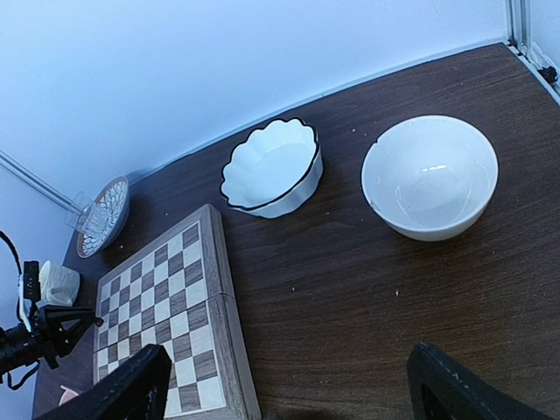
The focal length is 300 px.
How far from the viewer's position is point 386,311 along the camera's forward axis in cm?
24.1

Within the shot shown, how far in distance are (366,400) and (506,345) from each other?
0.124 meters

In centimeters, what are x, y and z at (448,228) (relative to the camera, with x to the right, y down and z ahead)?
(11.7, 1.5, 18.9)

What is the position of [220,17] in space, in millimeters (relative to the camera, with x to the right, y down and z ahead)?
(-93, -280, 367)

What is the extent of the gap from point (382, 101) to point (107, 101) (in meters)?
0.503

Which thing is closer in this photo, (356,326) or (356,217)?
(356,326)

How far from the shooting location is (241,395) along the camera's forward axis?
0.237 metres

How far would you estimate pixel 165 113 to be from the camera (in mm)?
518

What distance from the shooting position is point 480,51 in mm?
330

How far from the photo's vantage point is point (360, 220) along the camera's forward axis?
0.992 feet

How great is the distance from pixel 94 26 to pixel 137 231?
383 millimetres

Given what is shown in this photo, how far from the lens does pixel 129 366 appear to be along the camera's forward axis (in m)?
0.074

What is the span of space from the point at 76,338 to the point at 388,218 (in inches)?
17.41

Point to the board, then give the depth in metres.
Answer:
[166, 306], 0.343 metres

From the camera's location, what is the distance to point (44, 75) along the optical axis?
0.421 metres

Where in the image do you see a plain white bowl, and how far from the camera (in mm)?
(429,179), 259 mm

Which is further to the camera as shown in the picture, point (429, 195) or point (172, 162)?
point (172, 162)

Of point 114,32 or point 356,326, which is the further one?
point 114,32

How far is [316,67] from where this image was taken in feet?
1.418
